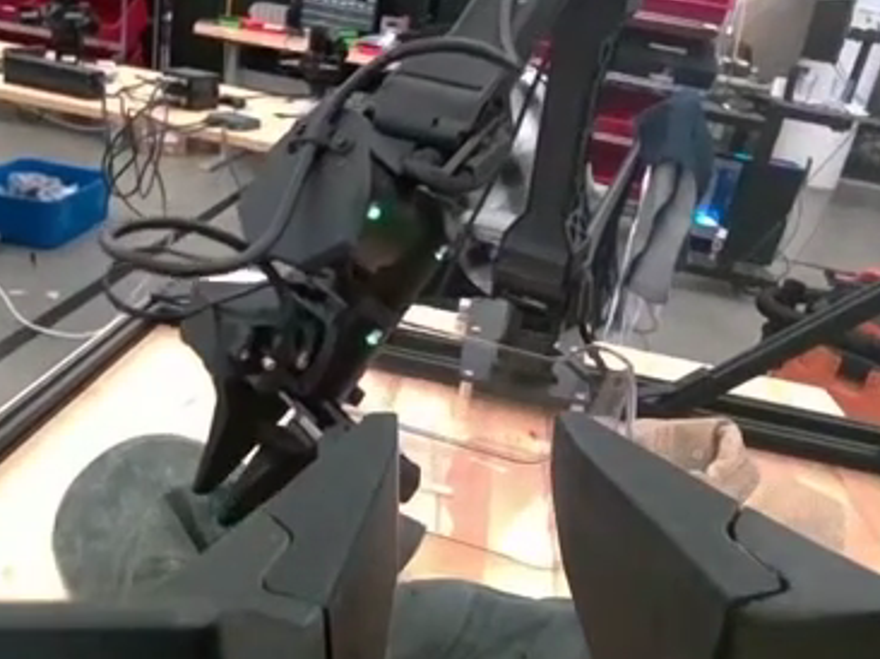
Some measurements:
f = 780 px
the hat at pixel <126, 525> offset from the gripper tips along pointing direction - 0.28 meters.
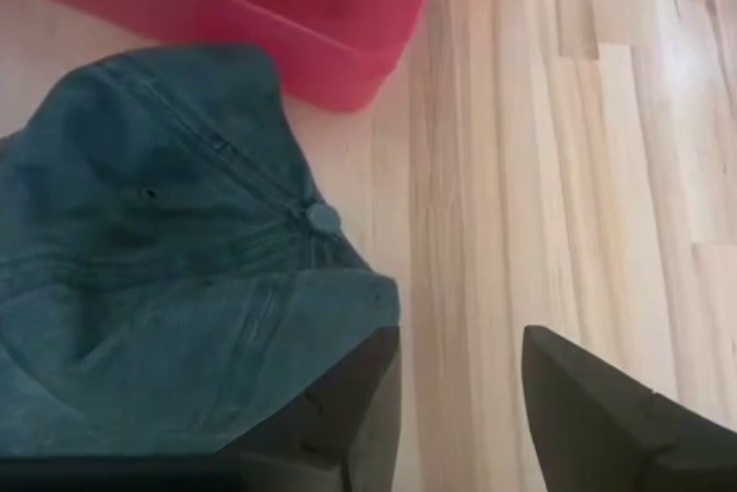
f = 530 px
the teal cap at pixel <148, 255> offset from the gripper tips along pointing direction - 0.10 meters.
